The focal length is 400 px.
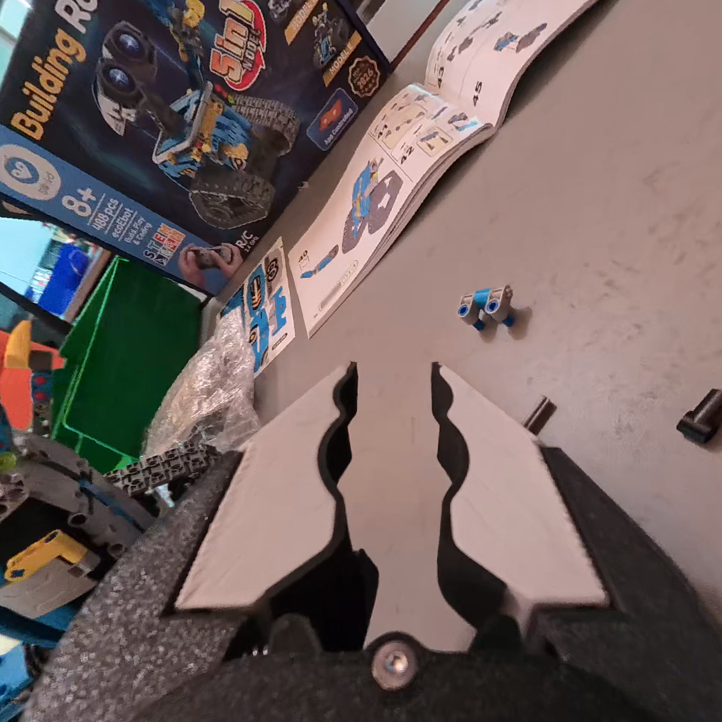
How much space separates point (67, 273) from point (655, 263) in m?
2.488

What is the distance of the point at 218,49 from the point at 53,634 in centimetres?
42.7

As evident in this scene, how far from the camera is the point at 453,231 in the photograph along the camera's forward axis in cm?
24.5

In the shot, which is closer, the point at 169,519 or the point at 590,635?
the point at 590,635

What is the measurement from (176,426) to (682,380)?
0.320 m

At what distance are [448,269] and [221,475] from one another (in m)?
0.184

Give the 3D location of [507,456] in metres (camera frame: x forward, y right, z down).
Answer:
(0.087, 0.034, 0.022)

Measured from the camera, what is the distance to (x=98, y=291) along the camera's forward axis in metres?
0.562

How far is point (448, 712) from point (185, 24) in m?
0.460

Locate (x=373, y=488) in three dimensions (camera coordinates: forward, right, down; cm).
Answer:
(20.3, 0.8, 6.8)

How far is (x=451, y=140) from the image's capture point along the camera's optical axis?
0.263 metres

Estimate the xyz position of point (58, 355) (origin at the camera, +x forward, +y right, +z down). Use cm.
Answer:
(61.1, -41.4, 0.1)

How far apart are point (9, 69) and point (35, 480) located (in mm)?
343

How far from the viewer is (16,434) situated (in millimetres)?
200

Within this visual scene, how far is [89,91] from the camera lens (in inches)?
14.91

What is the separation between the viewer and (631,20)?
210 millimetres

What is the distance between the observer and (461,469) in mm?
97

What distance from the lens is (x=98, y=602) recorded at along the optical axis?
0.063 meters

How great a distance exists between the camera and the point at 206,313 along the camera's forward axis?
0.554 meters
